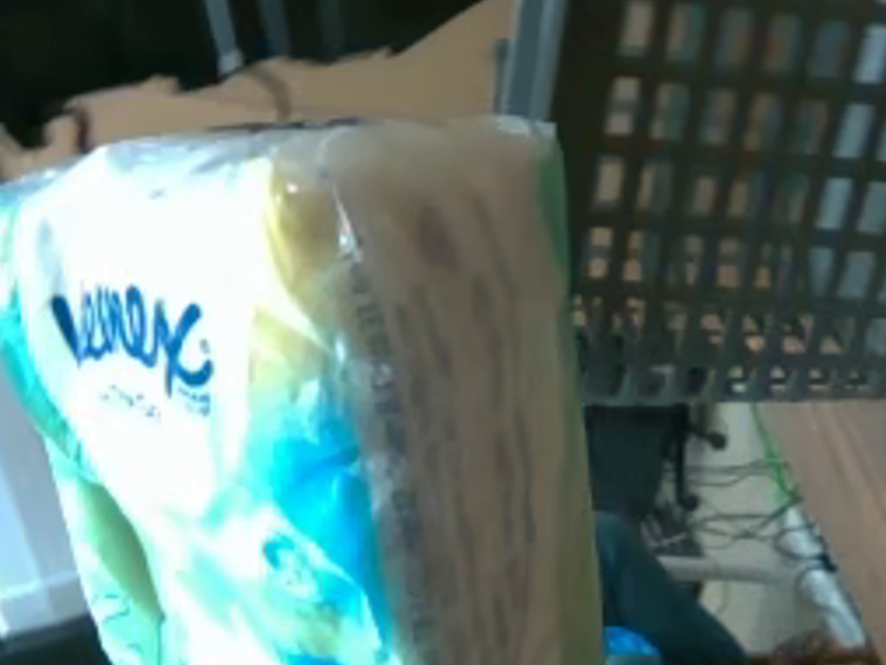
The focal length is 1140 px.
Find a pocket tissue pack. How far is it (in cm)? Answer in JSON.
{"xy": [278, 299], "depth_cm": 7.3}
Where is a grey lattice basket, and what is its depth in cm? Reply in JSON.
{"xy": [824, 61], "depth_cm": 52.5}
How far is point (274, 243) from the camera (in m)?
0.072
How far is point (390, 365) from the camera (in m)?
0.073
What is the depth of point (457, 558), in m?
0.079
